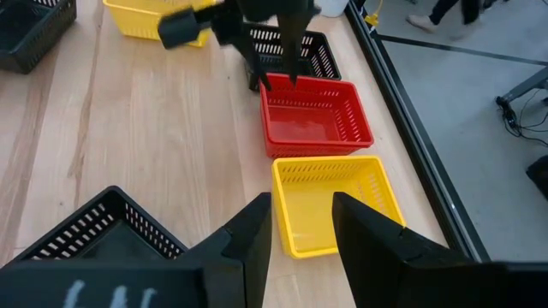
In the photo, does the yellow basket at (309, 178) need to be moved right or left to come in line with the stationary gripper?
Answer:
left
If the top black slotted plastic basket at (111, 232) were picked up and set down at the red basket at (314, 122), which way would it have moved across the image: left or right?
Answer:
right
Quick one: down or up in the image to get the gripper clear of the top black slotted plastic basket at (111, 232)?
Answer:
up
As the frame is displayed, does the red basket at (314, 122) sit down or up from the top black slotted plastic basket at (111, 232)?
Answer:
up
With the camera as the reference point, is the red basket at (314, 122) farther or closer than the top black slotted plastic basket at (111, 232)?
Answer:
farther
